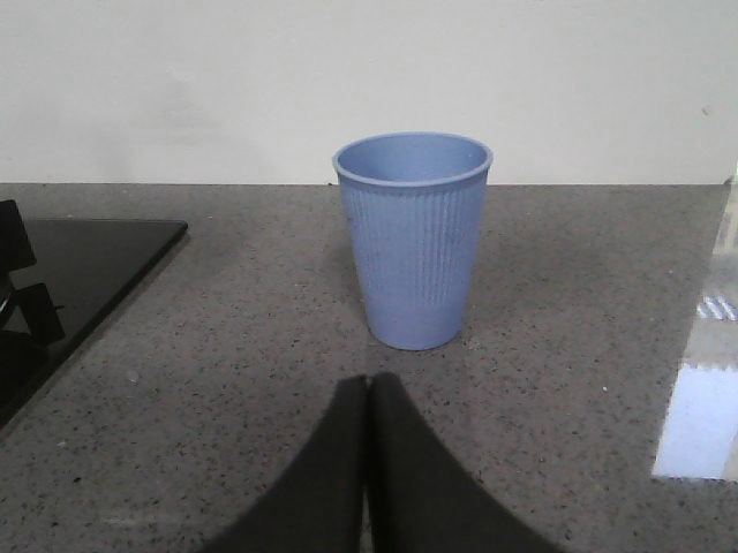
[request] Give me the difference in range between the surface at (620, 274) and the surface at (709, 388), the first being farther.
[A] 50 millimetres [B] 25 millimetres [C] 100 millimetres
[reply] [C] 100 millimetres
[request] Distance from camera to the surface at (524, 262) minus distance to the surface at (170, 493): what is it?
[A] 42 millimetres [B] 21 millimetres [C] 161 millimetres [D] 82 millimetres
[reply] [C] 161 millimetres
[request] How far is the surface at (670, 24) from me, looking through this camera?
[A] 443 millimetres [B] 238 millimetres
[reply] [A] 443 millimetres
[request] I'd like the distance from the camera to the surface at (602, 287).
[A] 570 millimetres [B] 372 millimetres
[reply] [B] 372 millimetres
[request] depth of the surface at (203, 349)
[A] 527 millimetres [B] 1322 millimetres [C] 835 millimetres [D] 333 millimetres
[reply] [D] 333 millimetres
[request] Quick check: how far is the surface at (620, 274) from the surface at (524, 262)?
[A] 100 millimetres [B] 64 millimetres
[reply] [B] 64 millimetres
